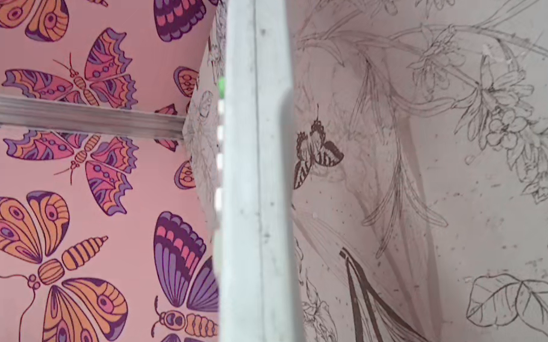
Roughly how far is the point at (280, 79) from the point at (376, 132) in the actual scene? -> 9.7 in
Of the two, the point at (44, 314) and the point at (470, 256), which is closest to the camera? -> the point at (470, 256)
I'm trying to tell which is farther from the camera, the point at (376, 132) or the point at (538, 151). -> the point at (376, 132)
